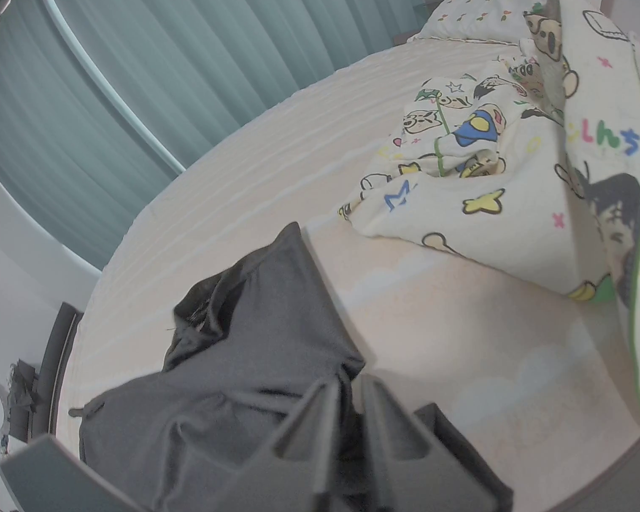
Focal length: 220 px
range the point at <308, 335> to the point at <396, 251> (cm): 6.9
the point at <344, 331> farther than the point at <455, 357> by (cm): 2.8
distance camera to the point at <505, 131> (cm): 10.0
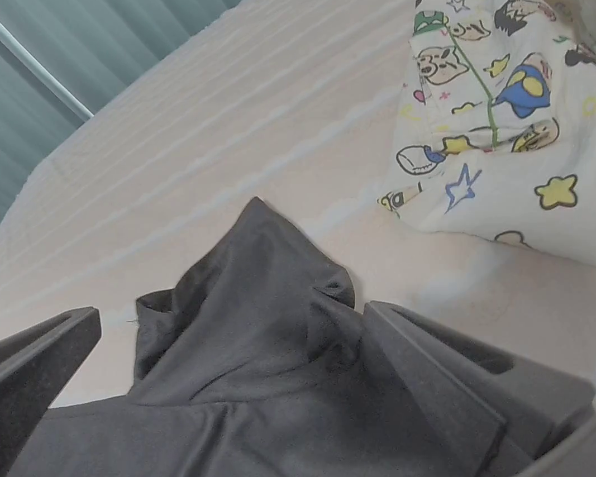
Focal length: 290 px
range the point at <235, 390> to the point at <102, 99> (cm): 145.4
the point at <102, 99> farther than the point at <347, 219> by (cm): 85.9
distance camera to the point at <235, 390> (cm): 15.3
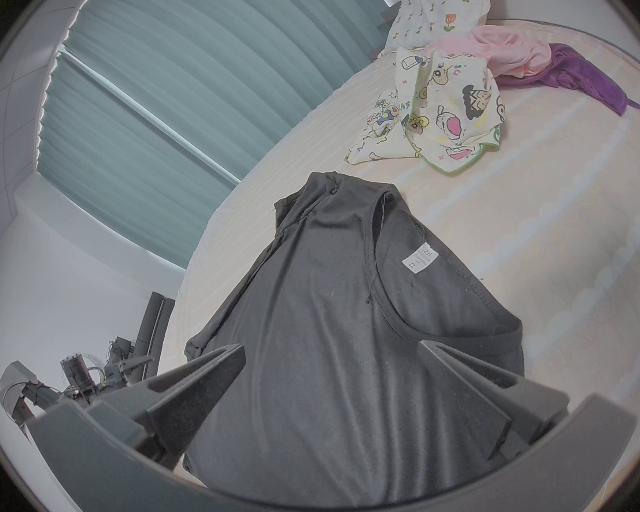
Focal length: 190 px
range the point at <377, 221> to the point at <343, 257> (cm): 6.1
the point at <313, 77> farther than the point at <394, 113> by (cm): 73.7
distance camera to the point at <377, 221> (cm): 21.7
